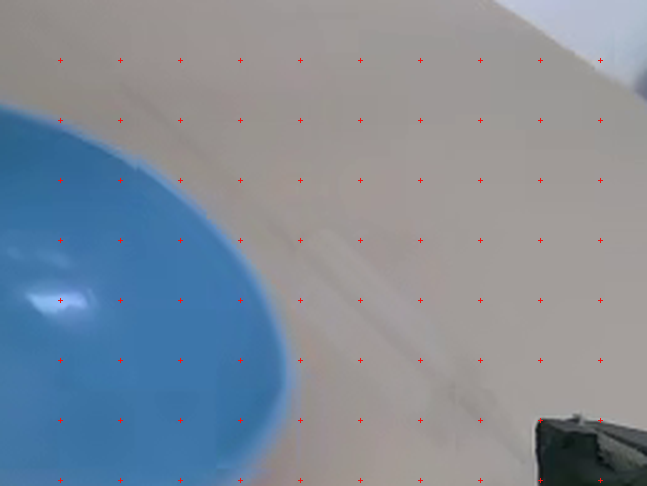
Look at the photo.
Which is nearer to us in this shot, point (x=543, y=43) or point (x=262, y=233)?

point (x=262, y=233)

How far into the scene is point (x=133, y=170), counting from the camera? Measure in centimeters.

approx. 32.8 cm

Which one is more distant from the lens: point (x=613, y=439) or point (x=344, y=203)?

point (x=344, y=203)

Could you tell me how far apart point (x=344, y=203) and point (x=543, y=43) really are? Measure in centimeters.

approx. 48.5 cm

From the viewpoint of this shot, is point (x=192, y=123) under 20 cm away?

no

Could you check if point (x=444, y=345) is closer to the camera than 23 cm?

no

